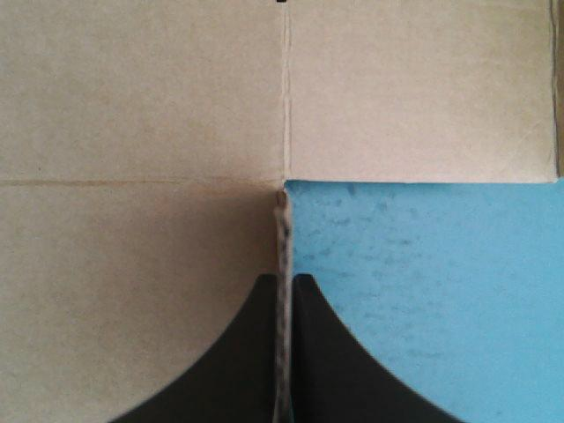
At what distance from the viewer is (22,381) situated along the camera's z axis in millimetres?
161

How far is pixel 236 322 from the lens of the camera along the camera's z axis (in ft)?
0.301

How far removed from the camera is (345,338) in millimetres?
86

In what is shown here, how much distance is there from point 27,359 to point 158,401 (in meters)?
0.126

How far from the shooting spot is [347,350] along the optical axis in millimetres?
82

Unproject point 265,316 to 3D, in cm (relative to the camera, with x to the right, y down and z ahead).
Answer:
(-0.3, 2.7, 9.3)

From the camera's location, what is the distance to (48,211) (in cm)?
15.9

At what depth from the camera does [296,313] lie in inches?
3.83

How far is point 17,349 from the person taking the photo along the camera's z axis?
160 millimetres

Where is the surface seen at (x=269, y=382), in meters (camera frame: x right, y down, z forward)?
(-0.002, 0.031, 0.072)

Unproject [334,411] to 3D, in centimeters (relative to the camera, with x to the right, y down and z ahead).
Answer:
(0.8, 3.1, 6.1)

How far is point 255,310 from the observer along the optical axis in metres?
0.096

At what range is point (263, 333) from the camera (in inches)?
3.42

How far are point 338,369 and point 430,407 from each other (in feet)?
0.053

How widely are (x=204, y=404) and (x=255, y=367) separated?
0.014m
